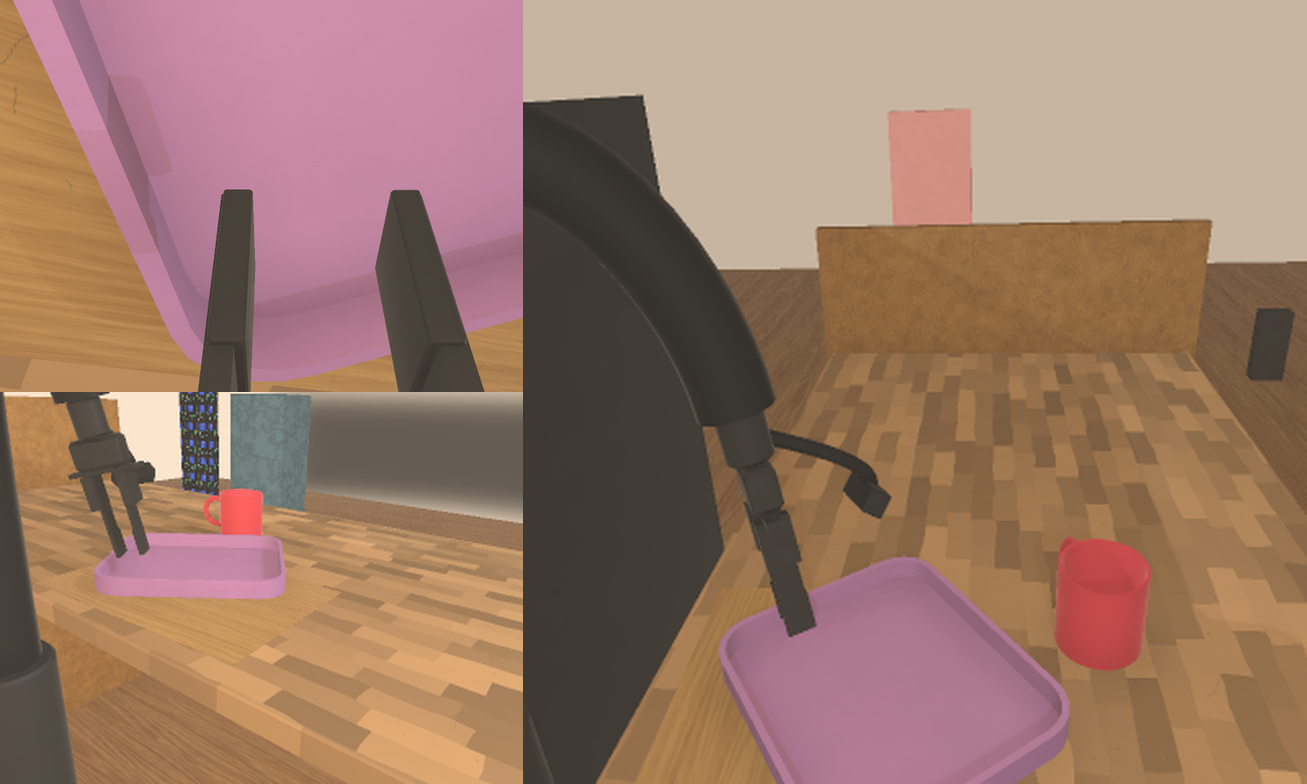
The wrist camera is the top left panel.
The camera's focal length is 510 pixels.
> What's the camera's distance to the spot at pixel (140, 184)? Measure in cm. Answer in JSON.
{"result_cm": 12.4}
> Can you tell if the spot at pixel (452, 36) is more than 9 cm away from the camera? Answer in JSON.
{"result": true}
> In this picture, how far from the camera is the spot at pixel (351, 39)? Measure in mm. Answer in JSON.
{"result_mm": 124}
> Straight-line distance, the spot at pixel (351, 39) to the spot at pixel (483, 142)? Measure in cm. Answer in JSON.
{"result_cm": 5.6}
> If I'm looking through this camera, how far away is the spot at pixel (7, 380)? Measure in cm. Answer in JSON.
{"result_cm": 17.9}
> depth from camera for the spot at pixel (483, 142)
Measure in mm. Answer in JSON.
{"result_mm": 150}
